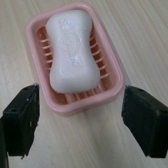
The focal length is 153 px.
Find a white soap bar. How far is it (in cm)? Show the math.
Position in the image: (73, 52)
Edges: (64, 11), (77, 93)
Size in the image = sqrt((77 - 64)^2 + (93 - 11)^2) = 83 px
Actual size ≈ 8.6 cm
Depth = focal length * actual size / size in the image = 153 * 8.6 / 83 = 15.9 cm
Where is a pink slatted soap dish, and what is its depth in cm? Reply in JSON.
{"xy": [113, 76], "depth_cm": 15.8}
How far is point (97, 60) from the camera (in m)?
0.175
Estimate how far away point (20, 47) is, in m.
0.212
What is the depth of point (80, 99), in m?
0.161
